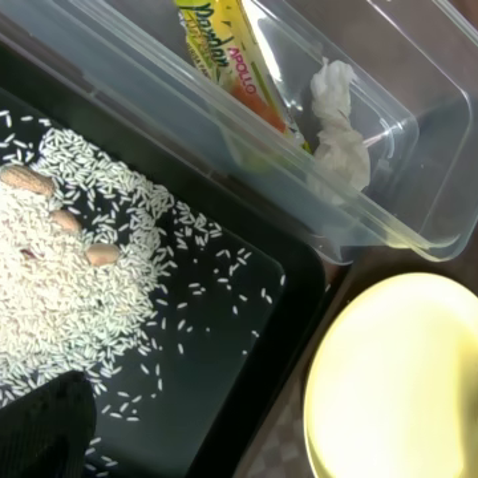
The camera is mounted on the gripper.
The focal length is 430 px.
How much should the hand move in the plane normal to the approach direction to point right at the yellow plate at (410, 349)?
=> Right 98 millimeters, down 151 millimeters
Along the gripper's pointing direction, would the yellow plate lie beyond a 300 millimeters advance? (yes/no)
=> No
